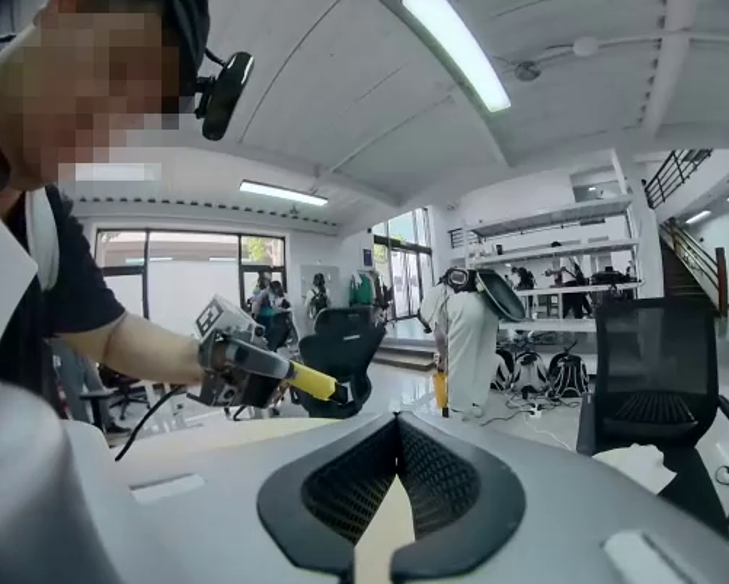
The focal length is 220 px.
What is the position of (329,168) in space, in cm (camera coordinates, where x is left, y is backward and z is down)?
(50.3, -277.8, -166.3)

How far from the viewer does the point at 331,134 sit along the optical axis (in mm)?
2122

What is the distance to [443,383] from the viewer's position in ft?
5.915

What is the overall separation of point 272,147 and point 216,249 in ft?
7.920

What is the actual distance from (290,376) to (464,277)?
137.3cm

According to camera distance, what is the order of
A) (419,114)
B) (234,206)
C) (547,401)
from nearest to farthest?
(547,401) < (419,114) < (234,206)

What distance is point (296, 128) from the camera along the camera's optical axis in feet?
6.486

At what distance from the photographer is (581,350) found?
175.3 cm

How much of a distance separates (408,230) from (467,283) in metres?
4.060

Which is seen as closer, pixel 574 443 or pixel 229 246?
pixel 574 443

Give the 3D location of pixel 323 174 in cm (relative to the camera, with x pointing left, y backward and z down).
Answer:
(55.5, -268.6, -152.2)

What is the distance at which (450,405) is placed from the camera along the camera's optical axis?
149.7 cm

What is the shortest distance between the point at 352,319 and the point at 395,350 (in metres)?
2.733

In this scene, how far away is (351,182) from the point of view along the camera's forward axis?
9.950 ft

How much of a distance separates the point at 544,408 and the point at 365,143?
321.3 cm

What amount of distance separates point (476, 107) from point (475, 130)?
1.737 feet

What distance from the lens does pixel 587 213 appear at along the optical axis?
1592 millimetres

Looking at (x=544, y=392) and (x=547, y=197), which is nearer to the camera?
(x=544, y=392)

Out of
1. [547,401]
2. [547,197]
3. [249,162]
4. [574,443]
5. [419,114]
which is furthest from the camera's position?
[547,197]

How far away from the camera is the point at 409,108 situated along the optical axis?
1744 millimetres

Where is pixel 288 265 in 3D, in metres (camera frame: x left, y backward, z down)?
(1.528, -4.379, -0.530)

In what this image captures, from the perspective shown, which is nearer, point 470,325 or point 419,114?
point 470,325

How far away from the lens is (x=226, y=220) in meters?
3.590
